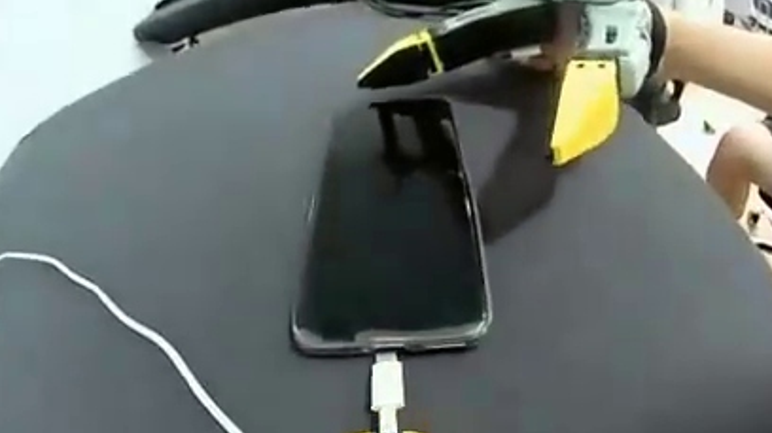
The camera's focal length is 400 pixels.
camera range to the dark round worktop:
281 mm
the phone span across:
76 mm
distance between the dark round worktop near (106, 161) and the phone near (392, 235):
273 mm
